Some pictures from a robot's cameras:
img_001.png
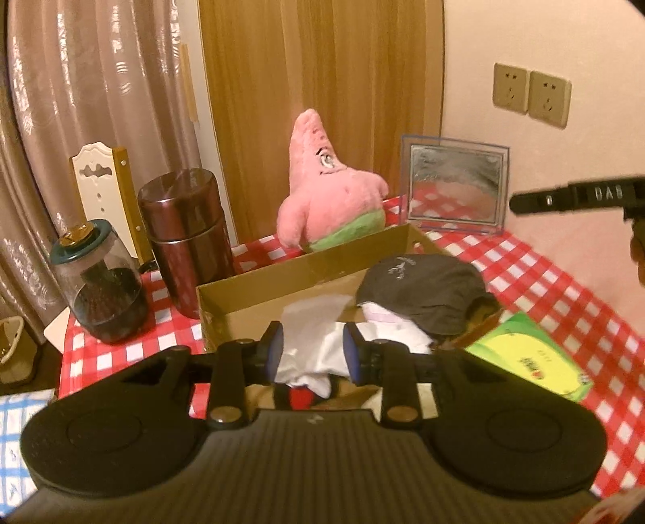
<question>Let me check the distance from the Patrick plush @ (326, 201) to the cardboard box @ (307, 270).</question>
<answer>10.2 cm</answer>
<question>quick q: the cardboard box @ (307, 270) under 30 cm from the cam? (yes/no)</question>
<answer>No</answer>
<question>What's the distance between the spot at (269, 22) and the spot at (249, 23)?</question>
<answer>3.2 cm</answer>
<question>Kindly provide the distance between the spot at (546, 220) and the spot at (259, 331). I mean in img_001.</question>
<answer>54.7 cm</answer>
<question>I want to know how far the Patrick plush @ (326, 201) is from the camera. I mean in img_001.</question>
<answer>42.9 cm</answer>
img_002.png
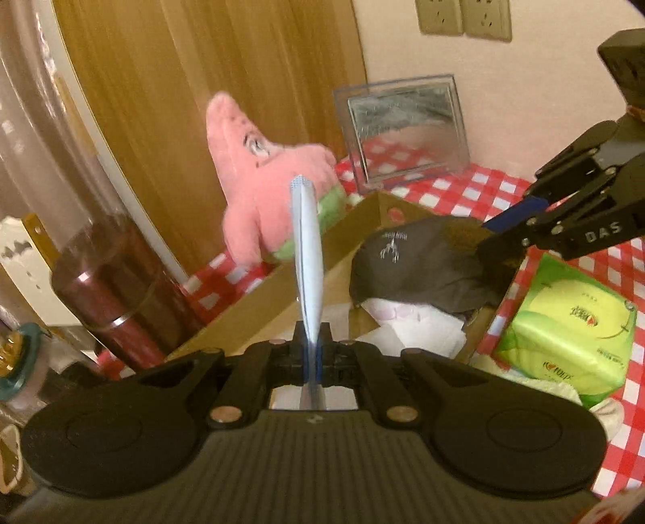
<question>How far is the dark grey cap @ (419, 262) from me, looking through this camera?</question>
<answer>29.6 cm</answer>
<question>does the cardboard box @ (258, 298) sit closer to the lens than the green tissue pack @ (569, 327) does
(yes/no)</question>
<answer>No</answer>
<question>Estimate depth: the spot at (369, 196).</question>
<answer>38.5 cm</answer>
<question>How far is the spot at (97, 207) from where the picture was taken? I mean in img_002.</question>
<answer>93.9 cm</answer>
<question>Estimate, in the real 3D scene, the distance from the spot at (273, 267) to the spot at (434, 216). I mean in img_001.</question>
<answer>32.3 cm</answer>
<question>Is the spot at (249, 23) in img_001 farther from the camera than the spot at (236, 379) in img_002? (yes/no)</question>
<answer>Yes</answer>
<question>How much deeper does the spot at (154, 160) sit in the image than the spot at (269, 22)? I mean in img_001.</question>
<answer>73.5 cm</answer>
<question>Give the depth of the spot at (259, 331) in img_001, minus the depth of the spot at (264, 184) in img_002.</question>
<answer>5.2 cm</answer>
